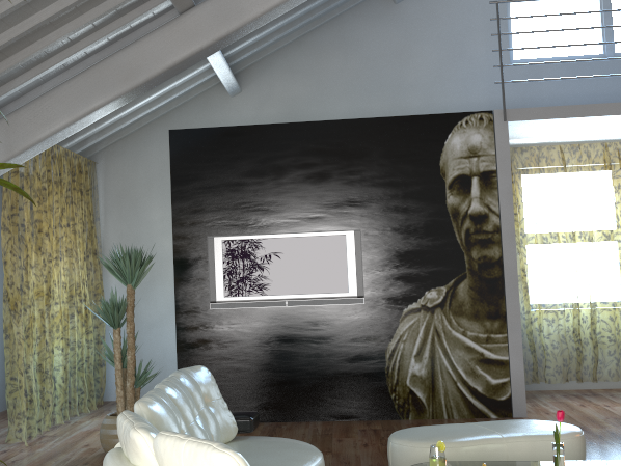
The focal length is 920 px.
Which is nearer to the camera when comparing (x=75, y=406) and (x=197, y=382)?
(x=197, y=382)

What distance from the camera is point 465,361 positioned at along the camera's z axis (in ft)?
26.2

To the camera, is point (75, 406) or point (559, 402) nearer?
point (559, 402)

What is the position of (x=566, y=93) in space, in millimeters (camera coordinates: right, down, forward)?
(2622, -1438, 9722)

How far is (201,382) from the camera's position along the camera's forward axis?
4818mm

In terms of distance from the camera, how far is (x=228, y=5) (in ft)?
21.5

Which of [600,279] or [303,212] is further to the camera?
[600,279]

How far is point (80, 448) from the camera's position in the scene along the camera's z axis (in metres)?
6.99

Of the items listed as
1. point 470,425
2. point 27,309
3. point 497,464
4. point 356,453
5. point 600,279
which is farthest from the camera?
point 27,309

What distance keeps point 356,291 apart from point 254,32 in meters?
2.77

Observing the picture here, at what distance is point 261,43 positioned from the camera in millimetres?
9319

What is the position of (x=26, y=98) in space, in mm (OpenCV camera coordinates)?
(-2277, -1083, 7196)

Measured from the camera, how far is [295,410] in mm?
8011

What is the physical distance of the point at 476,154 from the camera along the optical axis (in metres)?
8.05

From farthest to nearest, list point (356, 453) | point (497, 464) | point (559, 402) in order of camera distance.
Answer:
point (559, 402), point (356, 453), point (497, 464)

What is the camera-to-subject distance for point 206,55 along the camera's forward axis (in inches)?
266

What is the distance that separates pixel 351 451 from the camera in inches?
261

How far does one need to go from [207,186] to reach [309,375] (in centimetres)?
188

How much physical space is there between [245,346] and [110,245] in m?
2.52

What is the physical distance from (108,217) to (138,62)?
3562 millimetres

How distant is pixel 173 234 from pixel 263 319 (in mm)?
1088

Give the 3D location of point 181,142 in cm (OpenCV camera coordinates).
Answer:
(-115, -81, 814)

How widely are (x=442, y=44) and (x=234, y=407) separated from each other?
4.42 metres
